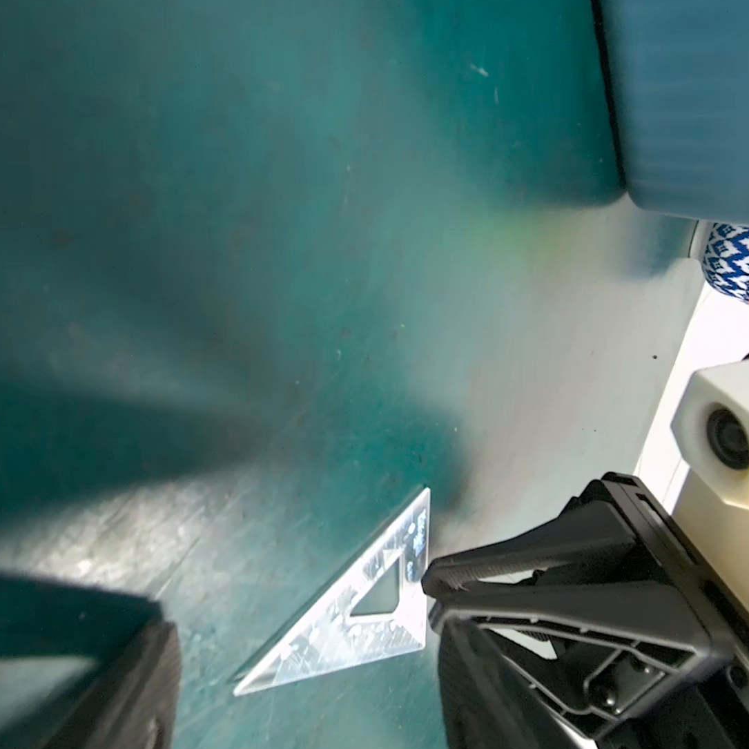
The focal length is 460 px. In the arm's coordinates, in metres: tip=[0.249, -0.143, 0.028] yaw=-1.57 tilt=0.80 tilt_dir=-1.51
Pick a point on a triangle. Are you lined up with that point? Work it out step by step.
Triangle: at (333, 638)
Where the gripper would land if lowered vertically: (246, 589)
Offset right in the picture ~ 0.031 m
Offset up in the picture ~ -0.043 m
Picture right, in the arm's axes = (cos(yaw), sin(yaw)) = (cos(-1.57), sin(-1.57)) = (0.001, -1.000)
Picture up, in the arm's axes = (-sin(yaw), cos(yaw)) = (1.000, 0.001)
Move = offset right * picture right + offset up * picture up = 0.031 * (0.001, -1.000) + (-0.043) * (1.000, 0.001) = (-0.043, -0.031) m
Target = tip + move = (0.249, -0.143) + (-0.043, -0.031) = (0.206, -0.174) m
Distance to move = sqrt((-0.043)**2 + (-0.031)**2) = 0.053 m
Lined up (within 0.02 m)? 0.053 >= 0.02, so no
